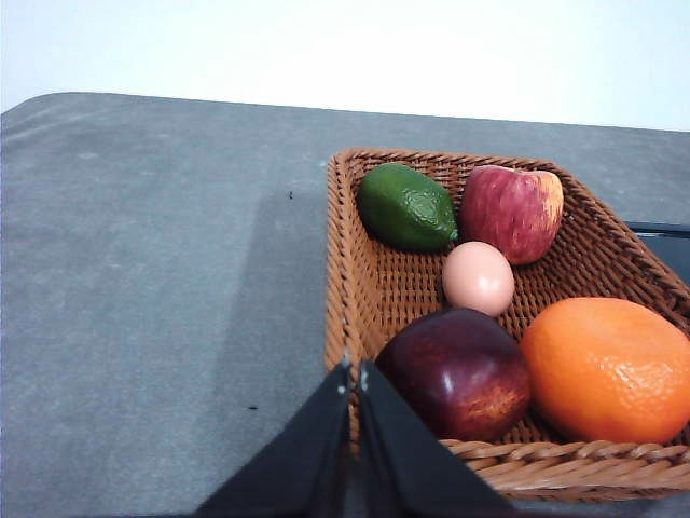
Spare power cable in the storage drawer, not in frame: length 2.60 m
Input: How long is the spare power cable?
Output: 2.60 m
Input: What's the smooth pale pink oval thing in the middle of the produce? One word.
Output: egg
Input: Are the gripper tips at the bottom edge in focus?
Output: No, they're blurry while the items behind them are fairly sharp.
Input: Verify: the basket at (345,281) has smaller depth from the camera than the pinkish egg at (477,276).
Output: Yep
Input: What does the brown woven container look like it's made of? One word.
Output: wicker
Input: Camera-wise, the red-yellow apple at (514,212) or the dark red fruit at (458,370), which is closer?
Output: The dark red fruit
